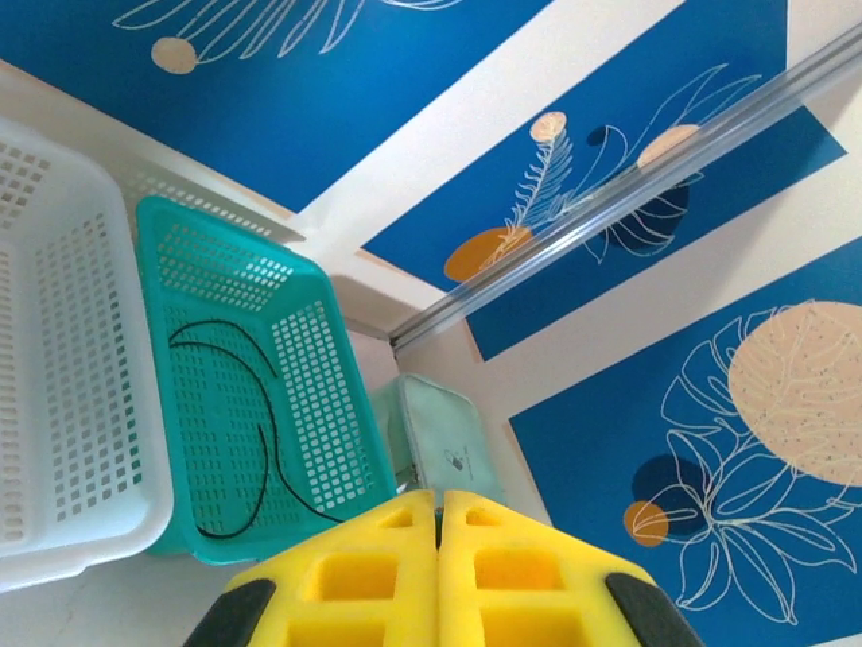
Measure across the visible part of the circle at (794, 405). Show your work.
Real span: about 21.5 cm
Endpoints: (794, 306), (794, 467)
Apparent span = 467 - 306 = 161 px
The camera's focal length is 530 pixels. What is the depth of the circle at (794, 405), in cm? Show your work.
Depth = focal length * real span / apparent span = 530 * 21.5 / 161 = 70.8 cm
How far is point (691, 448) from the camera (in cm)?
75.0
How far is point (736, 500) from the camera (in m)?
0.71
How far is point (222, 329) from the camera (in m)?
0.64
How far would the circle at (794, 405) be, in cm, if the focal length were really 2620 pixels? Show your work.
Depth = focal length * real span / apparent span = 2620 * 21.5 / 161 = 349.9 cm
